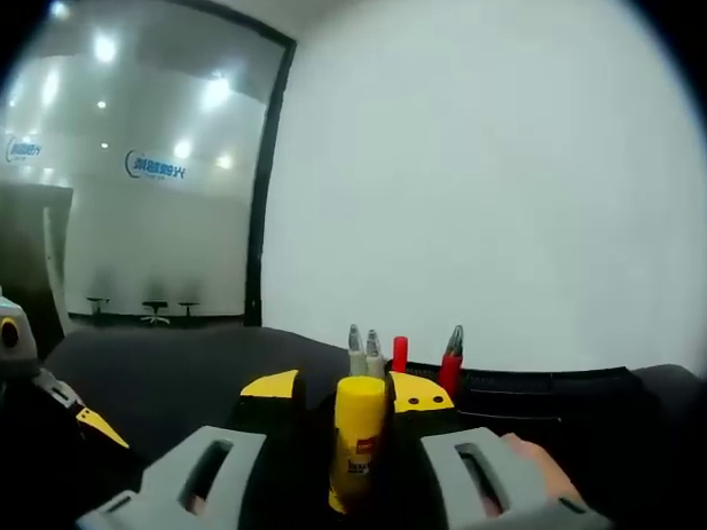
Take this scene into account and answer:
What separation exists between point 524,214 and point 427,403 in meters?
0.415

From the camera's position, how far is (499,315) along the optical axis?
1.225 feet

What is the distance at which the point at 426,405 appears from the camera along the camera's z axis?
0.075m

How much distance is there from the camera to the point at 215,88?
26.85 inches

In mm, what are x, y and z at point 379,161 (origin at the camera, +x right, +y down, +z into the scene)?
(65, -251, 551)

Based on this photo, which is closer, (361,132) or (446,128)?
(446,128)

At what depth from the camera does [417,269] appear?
48.4 cm

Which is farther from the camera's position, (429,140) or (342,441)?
(429,140)

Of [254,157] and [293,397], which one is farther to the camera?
[254,157]

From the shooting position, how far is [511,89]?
33.4cm

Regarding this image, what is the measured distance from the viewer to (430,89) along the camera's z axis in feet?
1.511

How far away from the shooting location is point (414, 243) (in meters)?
0.490

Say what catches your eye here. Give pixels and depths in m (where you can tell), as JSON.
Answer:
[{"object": "yellow-capped glue stick", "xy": [358, 437], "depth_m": 0.106}, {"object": "black mesh holder", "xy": [534, 403]}]

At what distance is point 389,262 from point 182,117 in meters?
0.888

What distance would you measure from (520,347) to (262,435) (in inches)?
17.43

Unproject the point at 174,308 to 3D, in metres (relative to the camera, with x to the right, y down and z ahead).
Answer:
(-0.583, 0.145, 0.628)

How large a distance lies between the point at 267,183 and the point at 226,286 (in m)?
0.424

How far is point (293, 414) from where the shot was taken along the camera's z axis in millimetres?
69
